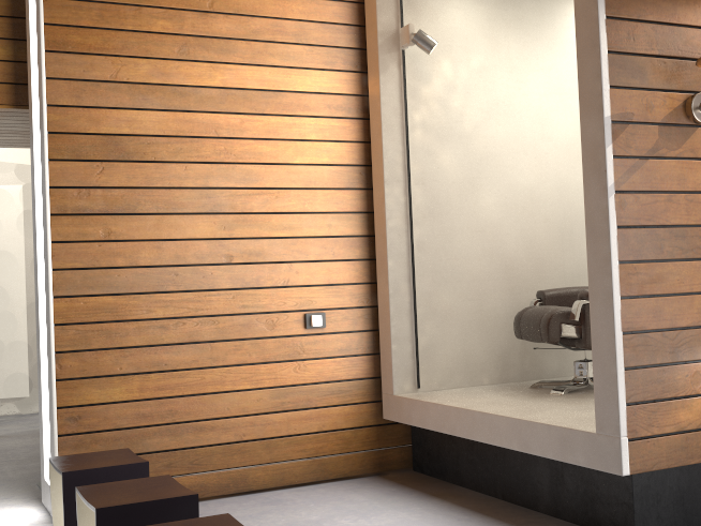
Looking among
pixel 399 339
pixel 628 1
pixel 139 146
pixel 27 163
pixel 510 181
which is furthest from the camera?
pixel 27 163

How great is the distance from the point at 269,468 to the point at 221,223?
1330 millimetres

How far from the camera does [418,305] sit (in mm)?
5301

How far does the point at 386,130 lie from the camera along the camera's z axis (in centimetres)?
526

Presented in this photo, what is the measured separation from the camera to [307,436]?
519cm

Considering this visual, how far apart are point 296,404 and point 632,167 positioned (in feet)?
7.80

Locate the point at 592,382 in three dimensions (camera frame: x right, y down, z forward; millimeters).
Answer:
(1291, 641, 5024)

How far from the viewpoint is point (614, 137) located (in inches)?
140

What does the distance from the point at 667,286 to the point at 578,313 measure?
1120 mm

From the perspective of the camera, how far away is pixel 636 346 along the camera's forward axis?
140 inches

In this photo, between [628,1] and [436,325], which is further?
[436,325]

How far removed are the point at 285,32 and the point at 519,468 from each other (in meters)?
2.63

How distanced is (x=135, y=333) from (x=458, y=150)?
2.07m

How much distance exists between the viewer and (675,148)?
369 centimetres

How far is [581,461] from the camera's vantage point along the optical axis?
12.3ft

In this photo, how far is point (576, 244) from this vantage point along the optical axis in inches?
227

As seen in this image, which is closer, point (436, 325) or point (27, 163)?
point (436, 325)

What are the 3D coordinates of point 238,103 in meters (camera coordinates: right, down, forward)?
(-0.60, -0.85, 5.10)

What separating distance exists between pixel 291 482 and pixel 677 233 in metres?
2.53

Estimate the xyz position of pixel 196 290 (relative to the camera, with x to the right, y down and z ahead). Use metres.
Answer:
(-0.80, 0.14, 4.99)

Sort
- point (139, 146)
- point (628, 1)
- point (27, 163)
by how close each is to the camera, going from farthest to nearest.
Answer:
point (27, 163) > point (139, 146) > point (628, 1)

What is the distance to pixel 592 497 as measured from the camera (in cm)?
398

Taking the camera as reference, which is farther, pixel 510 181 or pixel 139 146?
pixel 510 181
